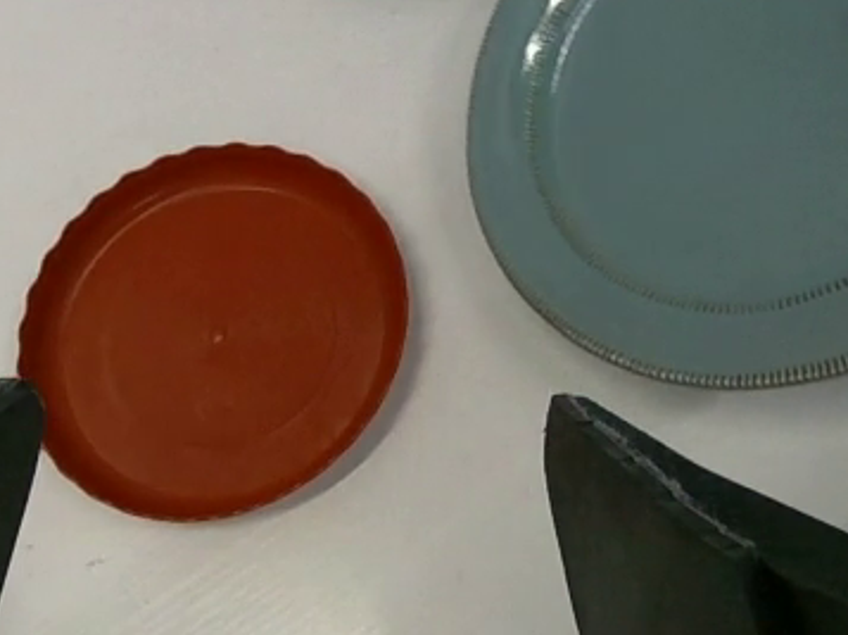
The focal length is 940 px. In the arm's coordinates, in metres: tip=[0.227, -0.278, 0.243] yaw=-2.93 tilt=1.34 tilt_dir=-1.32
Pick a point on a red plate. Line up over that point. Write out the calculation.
Red plate: at (214, 327)
Spot straight below the gripper: (409, 615)
Gap right in the picture ~ -0.082 m
Gap up in the picture ~ 0.123 m
Picture right, in the arm's axes = (cos(yaw), sin(yaw)) = (cos(-2.93), sin(-2.93)) = (-0.978, -0.210)
Picture up, in the arm's axes = (-sin(yaw), cos(yaw)) = (0.210, -0.978)
Move = gap right * picture right + gap up * picture up = -0.082 * (-0.978, -0.210) + 0.123 * (0.210, -0.978) = (0.106, -0.103) m
Target = tip + move = (0.227, -0.278) + (0.106, -0.103) = (0.333, -0.381) m
Distance to move = sqrt(0.106**2 + (-0.103)**2) = 0.148 m
Lined up to begin with (within 0.02 m)? 0.148 >= 0.02, so no
